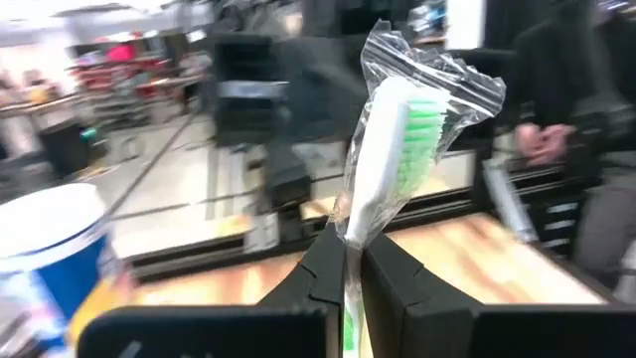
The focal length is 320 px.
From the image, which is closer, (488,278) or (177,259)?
(488,278)

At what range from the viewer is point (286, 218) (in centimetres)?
56.1

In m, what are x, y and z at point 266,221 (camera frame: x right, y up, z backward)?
(-0.094, -0.067, -0.564)

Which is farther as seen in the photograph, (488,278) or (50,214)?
(488,278)

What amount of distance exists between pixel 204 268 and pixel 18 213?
0.28 metres

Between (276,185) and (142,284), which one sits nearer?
(276,185)

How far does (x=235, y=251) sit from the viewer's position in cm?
59.4

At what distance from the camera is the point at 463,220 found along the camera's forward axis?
632 mm

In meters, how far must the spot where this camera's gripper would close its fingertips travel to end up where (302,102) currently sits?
0.10

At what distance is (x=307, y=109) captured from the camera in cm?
18.0

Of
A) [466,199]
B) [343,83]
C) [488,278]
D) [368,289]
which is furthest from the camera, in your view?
[466,199]

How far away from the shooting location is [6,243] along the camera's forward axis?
1.159 ft

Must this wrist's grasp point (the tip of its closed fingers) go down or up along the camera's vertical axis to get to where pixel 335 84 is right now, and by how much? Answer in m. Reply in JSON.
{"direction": "up", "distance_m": 0.071}

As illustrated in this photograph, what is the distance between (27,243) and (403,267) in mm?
450

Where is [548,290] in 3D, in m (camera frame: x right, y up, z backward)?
(0.316, -0.150, -0.443)

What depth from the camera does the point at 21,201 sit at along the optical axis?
1.162 ft

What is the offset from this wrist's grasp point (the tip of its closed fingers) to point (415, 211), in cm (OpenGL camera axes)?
(18.1, -3.8, -53.9)

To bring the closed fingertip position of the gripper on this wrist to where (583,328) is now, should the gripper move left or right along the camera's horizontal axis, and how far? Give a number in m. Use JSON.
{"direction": "right", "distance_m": 0.019}

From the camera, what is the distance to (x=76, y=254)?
1.259ft

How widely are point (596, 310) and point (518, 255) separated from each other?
0.57 meters

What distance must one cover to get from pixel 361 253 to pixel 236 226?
62.5cm

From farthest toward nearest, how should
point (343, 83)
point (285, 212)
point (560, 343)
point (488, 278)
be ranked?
point (285, 212) → point (488, 278) → point (343, 83) → point (560, 343)

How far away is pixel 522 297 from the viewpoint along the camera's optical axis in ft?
1.44

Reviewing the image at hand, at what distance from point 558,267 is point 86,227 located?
0.66 m

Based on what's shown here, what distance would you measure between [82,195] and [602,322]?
0.48 m

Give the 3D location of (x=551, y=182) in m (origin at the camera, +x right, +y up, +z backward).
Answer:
(0.522, 0.001, -0.723)

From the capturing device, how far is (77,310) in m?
0.40
